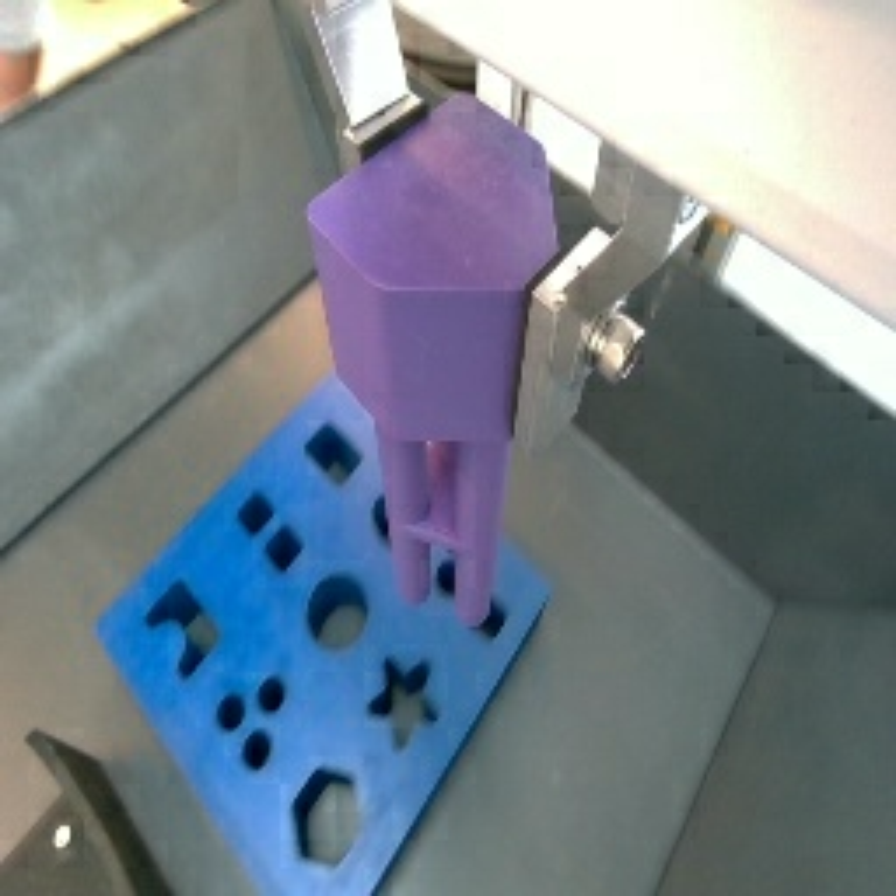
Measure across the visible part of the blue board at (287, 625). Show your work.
True size ~ 22.8 cm
Endpoints: (184, 528), (444, 773)
Size in the image = sqrt((444 - 184)**2 + (773 - 528)**2) = 357 px
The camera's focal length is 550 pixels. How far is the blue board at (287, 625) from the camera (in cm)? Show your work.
Distance from the camera = focal length * true size / size in the image = 550 * 22.8 / 357 = 35.1 cm
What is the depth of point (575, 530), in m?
0.463
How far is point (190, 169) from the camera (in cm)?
51.1
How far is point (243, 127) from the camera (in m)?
0.535
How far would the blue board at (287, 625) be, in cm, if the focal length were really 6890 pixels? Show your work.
Distance from the camera = focal length * true size / size in the image = 6890 * 22.8 / 357 = 440.0 cm
